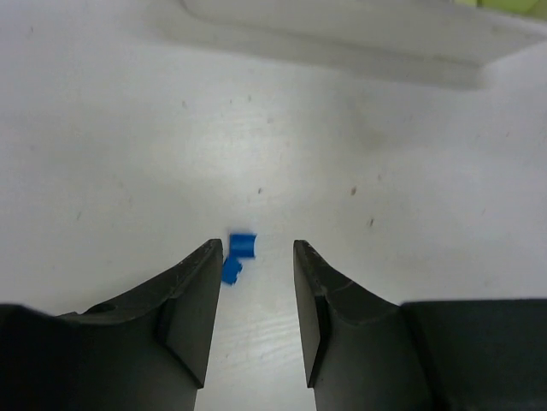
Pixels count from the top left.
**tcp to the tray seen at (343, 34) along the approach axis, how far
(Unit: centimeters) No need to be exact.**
Approximately 16 centimeters.

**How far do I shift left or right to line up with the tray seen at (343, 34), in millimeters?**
Probably 54 millimeters to the right.

